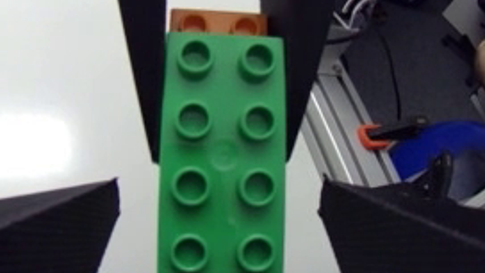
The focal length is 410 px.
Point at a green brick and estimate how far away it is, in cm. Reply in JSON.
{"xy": [225, 90], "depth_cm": 10.7}
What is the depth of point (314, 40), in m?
0.106
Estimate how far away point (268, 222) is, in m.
0.099
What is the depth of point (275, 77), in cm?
10.8
